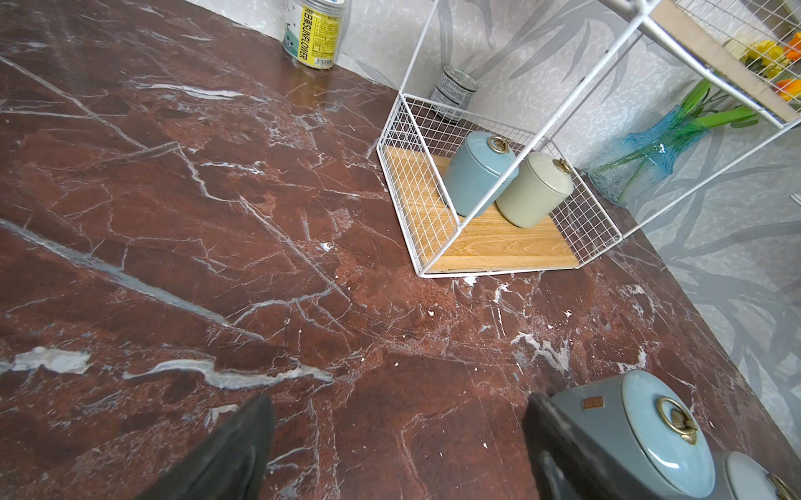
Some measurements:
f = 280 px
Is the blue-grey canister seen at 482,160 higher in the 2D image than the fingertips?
yes

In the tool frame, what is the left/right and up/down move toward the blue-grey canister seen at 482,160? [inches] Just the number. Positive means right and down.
[3.8, -1.1]

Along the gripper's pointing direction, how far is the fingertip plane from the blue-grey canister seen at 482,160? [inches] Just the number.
10.4

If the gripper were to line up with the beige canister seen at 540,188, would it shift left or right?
right

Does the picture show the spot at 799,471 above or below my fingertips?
below

